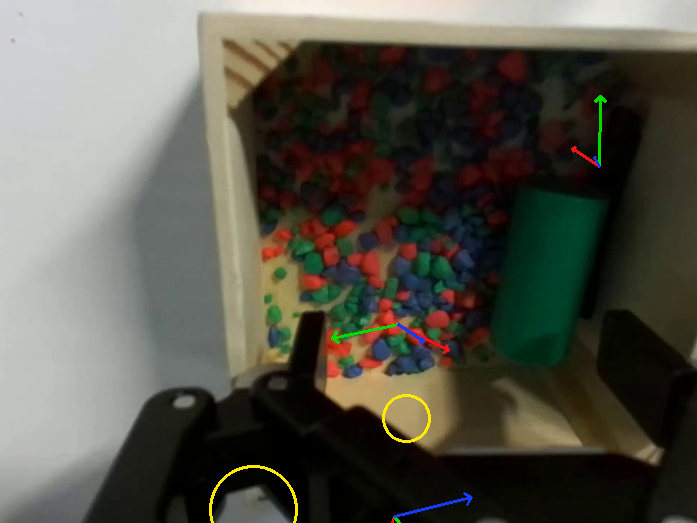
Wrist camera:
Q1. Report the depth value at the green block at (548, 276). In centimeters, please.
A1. Roughly 16.7 cm.

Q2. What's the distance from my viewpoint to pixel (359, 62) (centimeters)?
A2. Roughly 16.1 cm.

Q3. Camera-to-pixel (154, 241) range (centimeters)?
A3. Roughly 18.4 cm.

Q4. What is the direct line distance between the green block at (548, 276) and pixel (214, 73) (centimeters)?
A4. Roughly 11.6 cm.

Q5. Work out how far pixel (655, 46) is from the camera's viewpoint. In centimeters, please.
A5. Roughly 11.0 cm.

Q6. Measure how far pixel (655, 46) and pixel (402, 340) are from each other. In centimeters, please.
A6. Roughly 12.5 cm.

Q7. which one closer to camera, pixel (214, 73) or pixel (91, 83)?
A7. Pixel (214, 73).

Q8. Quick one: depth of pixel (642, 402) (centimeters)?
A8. Roughly 13.1 cm.

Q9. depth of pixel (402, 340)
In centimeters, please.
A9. Roughly 19.9 cm.

